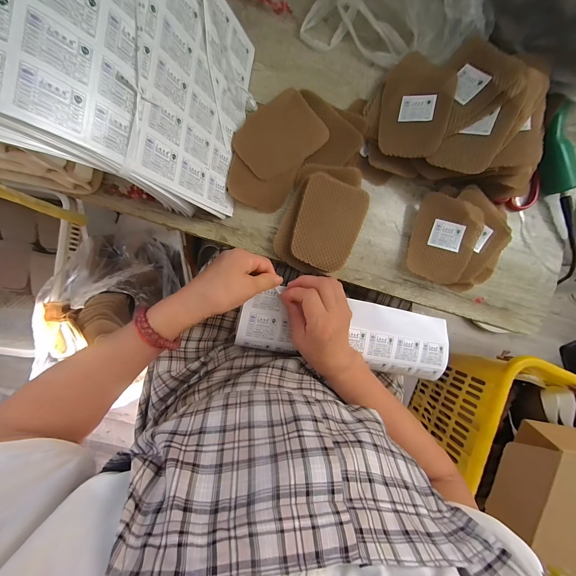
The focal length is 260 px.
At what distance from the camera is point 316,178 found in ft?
1.194

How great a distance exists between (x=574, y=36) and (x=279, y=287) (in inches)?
20.01

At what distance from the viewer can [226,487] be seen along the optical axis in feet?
0.579

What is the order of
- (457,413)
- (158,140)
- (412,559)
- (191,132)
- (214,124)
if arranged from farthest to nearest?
(457,413) > (214,124) > (191,132) > (158,140) > (412,559)

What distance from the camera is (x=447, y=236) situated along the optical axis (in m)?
0.394

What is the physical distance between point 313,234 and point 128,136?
236mm

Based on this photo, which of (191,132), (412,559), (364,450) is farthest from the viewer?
(191,132)

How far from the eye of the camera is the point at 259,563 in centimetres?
14.3

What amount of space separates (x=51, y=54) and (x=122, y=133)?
6.1cm

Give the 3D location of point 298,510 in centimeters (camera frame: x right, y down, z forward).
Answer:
(0.7, 14.4, 16.8)

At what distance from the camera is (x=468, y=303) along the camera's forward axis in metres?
0.431

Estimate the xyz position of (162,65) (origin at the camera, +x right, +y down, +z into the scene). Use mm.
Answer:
(-128, -228, 264)

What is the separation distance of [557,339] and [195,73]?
166.4cm

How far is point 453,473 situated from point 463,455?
0.460m

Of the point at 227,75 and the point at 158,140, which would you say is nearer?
the point at 158,140

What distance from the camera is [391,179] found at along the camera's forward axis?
1.361ft

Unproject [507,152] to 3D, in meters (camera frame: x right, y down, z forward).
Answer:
(0.294, -0.182, 0.345)

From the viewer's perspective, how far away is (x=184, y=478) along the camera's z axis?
17.4 cm

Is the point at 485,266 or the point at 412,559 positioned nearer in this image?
the point at 412,559

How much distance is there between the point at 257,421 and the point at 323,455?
0.062 metres

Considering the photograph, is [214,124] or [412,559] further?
[214,124]

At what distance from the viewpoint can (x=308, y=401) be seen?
0.265 meters

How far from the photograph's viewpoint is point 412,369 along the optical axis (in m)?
0.407
